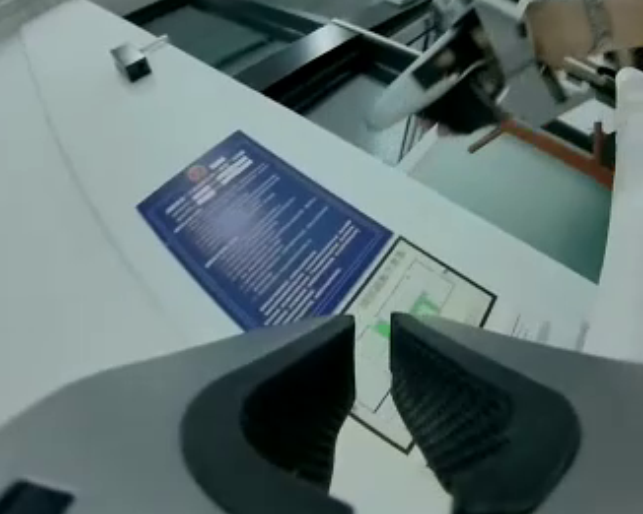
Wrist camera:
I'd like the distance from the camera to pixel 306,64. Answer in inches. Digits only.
48.1
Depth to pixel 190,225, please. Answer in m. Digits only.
0.594
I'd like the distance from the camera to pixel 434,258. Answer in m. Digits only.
0.535
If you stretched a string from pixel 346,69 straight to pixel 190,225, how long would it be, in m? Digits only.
1.309
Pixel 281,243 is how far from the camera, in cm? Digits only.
56.6
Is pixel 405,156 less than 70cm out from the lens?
no
